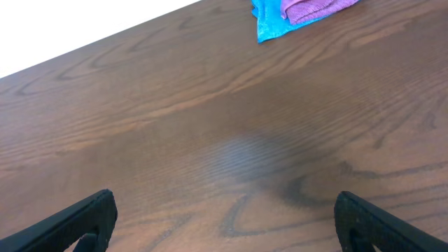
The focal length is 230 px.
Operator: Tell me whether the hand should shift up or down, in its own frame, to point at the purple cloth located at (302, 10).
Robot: Up
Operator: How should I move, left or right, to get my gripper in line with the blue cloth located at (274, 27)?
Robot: Right
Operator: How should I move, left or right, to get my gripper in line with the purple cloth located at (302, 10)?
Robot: Right
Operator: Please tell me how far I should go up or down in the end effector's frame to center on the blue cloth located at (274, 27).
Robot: 2.4 in up
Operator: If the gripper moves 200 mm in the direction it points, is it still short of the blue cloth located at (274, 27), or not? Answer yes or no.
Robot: Yes
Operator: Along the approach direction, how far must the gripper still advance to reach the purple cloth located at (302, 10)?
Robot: 16.2 in
